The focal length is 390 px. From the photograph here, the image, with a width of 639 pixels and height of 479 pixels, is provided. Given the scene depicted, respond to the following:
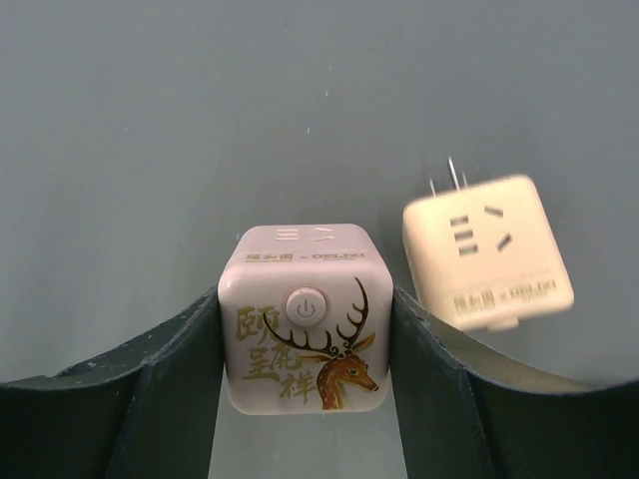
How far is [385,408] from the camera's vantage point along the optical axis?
20.3cm

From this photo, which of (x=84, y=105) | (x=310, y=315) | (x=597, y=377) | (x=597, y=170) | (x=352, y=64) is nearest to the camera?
(x=310, y=315)

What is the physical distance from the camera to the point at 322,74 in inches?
10.01

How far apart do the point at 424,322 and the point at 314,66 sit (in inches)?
8.14

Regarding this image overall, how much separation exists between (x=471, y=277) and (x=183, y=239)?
0.570 feet

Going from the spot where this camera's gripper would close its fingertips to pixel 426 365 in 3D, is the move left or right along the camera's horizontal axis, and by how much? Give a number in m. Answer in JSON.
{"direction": "right", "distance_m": 0.030}

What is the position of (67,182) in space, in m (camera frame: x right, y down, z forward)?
(-0.179, -0.043, 0.275)

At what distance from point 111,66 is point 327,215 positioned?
20.8 centimetres

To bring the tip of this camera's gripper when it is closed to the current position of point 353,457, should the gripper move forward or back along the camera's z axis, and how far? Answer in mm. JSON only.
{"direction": "forward", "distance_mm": 52}

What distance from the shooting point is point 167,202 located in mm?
255

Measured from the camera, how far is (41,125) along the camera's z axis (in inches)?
11.49

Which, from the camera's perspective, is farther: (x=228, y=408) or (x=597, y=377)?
(x=228, y=408)

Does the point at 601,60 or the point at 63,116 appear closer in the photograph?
the point at 601,60

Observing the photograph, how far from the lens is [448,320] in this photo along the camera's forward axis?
0.509ft

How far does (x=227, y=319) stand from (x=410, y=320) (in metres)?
0.056

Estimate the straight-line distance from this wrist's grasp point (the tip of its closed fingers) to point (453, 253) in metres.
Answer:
0.061

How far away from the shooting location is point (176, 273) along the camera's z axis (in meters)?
0.243

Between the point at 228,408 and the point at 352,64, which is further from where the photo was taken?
the point at 352,64

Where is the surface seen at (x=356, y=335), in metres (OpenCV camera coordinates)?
(0.012, 0.030, 0.124)

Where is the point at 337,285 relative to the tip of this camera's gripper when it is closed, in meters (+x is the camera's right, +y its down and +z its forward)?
(0.009, -0.007, -0.029)

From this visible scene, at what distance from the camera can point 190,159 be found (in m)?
0.259

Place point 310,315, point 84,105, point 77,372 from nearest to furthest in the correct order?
point 77,372 → point 310,315 → point 84,105

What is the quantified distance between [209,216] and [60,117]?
0.502ft

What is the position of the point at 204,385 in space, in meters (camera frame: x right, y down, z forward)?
(-0.032, 0.040, 0.108)

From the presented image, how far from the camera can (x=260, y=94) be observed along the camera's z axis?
0.260m

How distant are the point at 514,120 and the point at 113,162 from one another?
26.1 cm

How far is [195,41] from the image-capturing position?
281 mm
